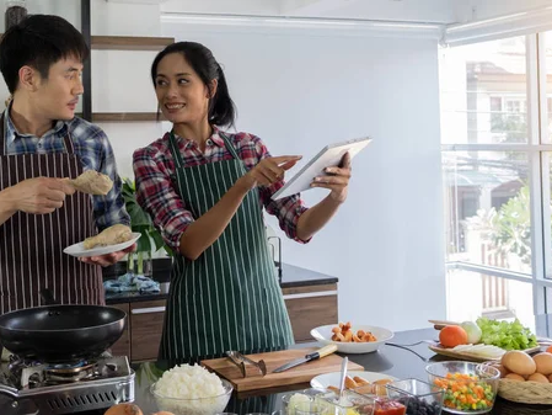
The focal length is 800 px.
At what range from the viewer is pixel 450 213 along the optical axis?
6055mm

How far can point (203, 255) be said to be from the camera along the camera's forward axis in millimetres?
2632

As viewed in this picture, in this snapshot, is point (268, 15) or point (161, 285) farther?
point (268, 15)

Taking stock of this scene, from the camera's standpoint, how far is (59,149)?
101 inches

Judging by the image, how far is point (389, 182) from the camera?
18.8 ft

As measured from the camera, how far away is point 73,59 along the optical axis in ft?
7.97

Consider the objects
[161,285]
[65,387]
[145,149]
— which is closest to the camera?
[65,387]

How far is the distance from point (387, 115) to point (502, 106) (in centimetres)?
82

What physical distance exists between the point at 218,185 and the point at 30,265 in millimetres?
663

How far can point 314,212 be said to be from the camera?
2.71 meters

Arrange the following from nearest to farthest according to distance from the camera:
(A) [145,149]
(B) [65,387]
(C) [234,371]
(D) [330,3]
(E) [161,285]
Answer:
1. (B) [65,387]
2. (C) [234,371]
3. (A) [145,149]
4. (E) [161,285]
5. (D) [330,3]

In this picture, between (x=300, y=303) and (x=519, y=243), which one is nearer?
(x=300, y=303)

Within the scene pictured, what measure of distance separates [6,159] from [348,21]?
11.3ft

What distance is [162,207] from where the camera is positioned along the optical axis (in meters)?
2.58

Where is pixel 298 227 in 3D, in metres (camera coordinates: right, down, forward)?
(0.08, 0.07, 2.78)

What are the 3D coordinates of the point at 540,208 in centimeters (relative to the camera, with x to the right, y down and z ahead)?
(178, 1, 544)

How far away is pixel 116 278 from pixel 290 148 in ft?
5.36

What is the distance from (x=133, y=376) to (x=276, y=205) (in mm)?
1113

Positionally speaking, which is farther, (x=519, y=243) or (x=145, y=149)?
(x=519, y=243)

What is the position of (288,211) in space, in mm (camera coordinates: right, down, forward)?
(43, 13, 2816)

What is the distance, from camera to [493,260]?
5961 mm

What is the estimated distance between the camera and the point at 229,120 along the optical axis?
2846mm

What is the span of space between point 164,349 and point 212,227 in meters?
0.46
